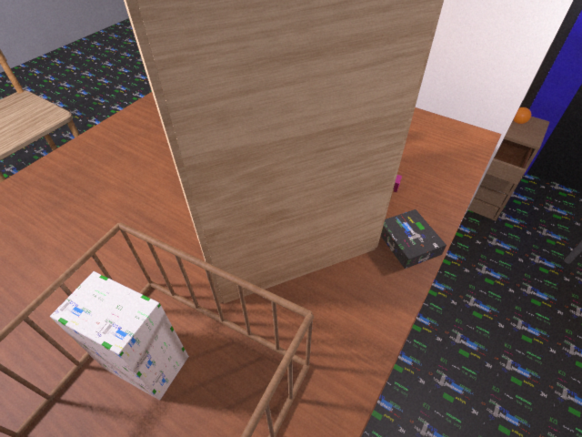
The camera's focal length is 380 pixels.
Out of the box @ [124, 333] and the surface at [416, 233], which one is the farther away? the surface at [416, 233]
Give me the direct distance from the surface at [291, 205] to the box @ [124, 333]. approx. 9.7 inches
What distance separates the surface at [445, 228] from the camera? approx. 27.6 inches
Give the 3D distance separating the surface at [445, 228] and the surface at [36, 204]. approx. 31.2 inches
